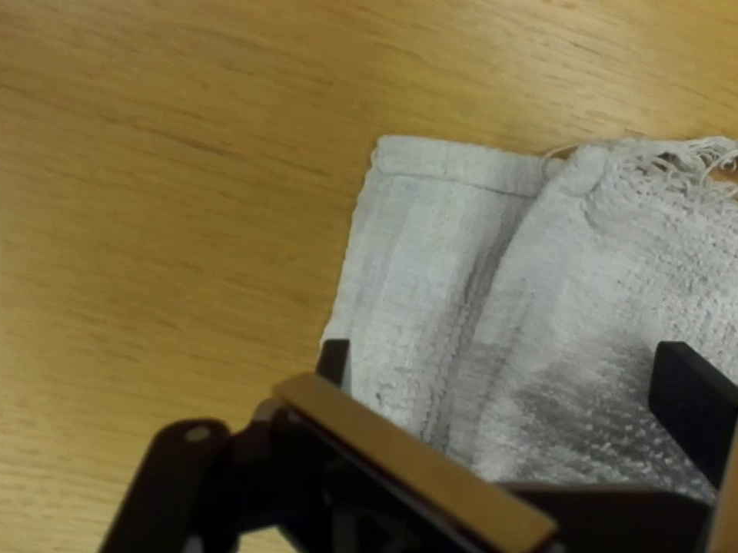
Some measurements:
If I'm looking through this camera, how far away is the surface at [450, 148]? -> 173 millimeters
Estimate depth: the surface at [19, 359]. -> 192 millimeters
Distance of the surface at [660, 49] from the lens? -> 169 millimeters
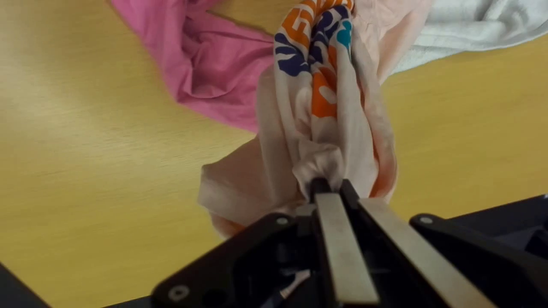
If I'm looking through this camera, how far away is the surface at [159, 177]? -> 527 millimeters
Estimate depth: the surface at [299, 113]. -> 169 millimeters
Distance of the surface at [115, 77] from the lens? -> 426 millimeters
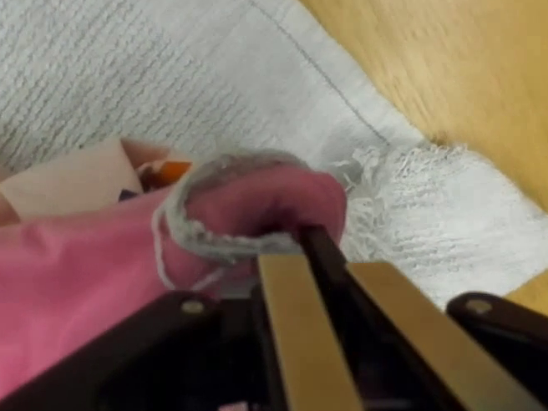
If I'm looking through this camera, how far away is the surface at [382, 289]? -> 130 millimeters
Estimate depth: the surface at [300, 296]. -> 121 millimeters
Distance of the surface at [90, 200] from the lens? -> 230 millimeters
